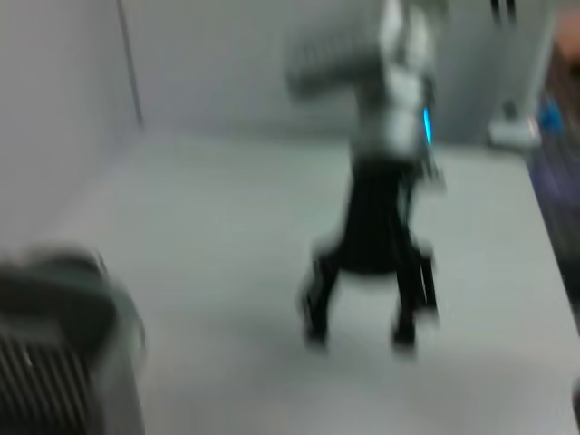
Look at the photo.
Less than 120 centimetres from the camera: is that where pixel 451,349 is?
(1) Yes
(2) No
(1)
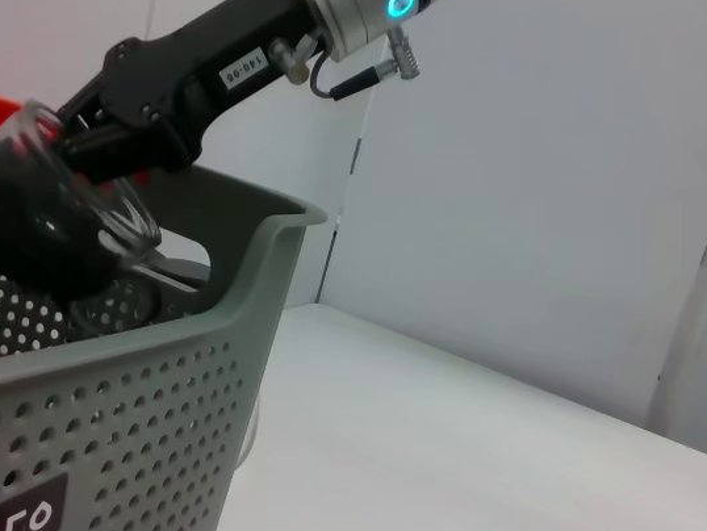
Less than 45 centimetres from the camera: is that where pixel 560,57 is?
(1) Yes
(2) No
(2)
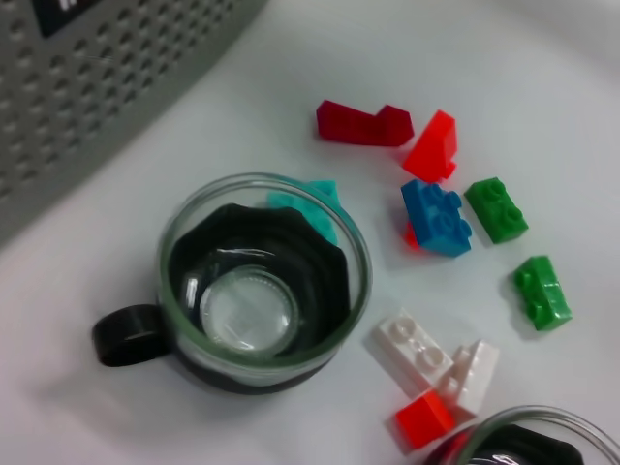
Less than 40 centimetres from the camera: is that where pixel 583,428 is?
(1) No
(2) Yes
(2)
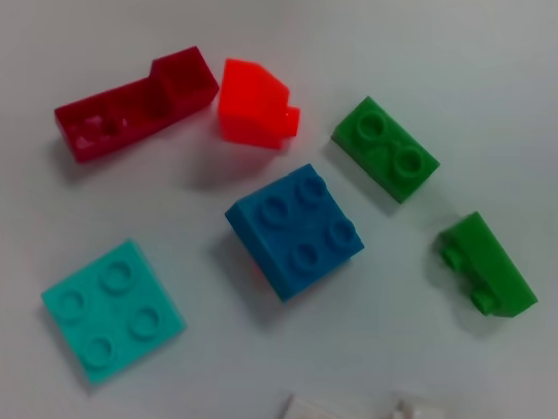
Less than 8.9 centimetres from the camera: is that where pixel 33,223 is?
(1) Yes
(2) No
(2)
